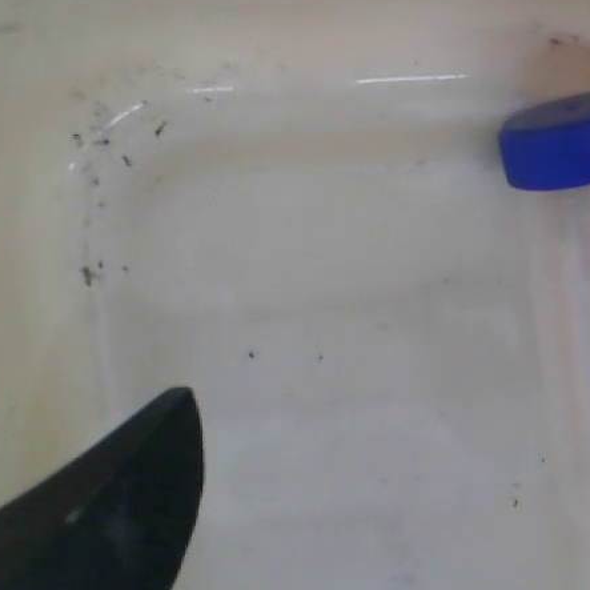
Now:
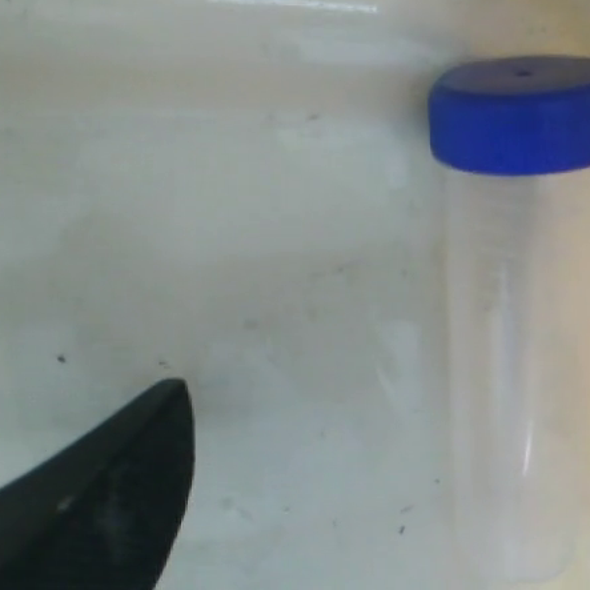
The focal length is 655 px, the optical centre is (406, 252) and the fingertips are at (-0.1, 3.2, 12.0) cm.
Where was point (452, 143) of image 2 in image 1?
[520, 170]
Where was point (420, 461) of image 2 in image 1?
[529, 442]
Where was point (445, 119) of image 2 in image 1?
[513, 152]
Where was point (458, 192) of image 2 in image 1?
[531, 208]
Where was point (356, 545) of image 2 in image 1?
[477, 512]
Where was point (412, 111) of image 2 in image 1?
[490, 149]
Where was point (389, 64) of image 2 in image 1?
[475, 115]
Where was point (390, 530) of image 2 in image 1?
[505, 502]
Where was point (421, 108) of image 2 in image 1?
[495, 146]
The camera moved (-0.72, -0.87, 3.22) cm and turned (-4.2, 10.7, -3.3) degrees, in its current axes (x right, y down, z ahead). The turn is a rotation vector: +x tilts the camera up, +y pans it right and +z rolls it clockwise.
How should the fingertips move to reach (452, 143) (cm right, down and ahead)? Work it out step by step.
Match in image 1: (520, 170)
Lens distortion: small
Without the rotation = (520, 170) rotated by (4.2, -10.7, 3.3) degrees = (403, 125)
Disparity in x = 403 - 452 = -49 px
Pixels from centre = 403 - 406 = -3 px
Depth = (focal length * move right - pixels from centre * move ahead) / disparity = (655 * (-0.72) - (-3) * 3.22) / (-49) = (-471.6 - (-9.66)) / (-49) = -461.94 / (-49) = 9.4 cm
Right of the camera = (x - centre x) * depth / focal length = (452 - 406) * 9.4 / 655 = 0.7 cm
Down from the camera = (y - centre y) * depth / focal length = (143 - 252) * 9.4 / 655 = -1.6 cm
From the fingertips = (right, down, depth) - fingertips = (0.7, -1.6, 9.4) - (-0.1, 3.2, 12.0) = (0.8, -4.8, -2.6) cm
Between the fingers? no
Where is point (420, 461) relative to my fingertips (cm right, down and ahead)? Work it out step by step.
Match in image 1: (529, 442)
Lens distortion: small
Without the rotation = (529, 442) rotated by (4.2, -10.7, 3.3) degrees = (395, 391)
Disparity in y = 391 - 461 = -70 px
Pixels from centre = 391 - 252 = 139 px
Depth = (focal length * move down - pixels from centre * move ahead) / disparity = (655 * (-0.87) - 139 * 3.22) / (-70) = (-569.85 - 447.58) / (-70) = -1017.43 / (-70) = 14.5 cm
Right of the camera = (x - centre x) * depth / focal length = (420 - 406) * 14.5 / 655 = 0.3 cm
Down from the camera = (y - centre y) * depth / focal length = (461 - 252) * 14.5 / 655 = 4.6 cm
From the fingertips = (right, down, depth) - fingertips = (0.3, 4.6, 14.5) - (-0.1, 3.2, 12.0) = (0.4, 1.4, 2.5) cm
Between the fingers? no
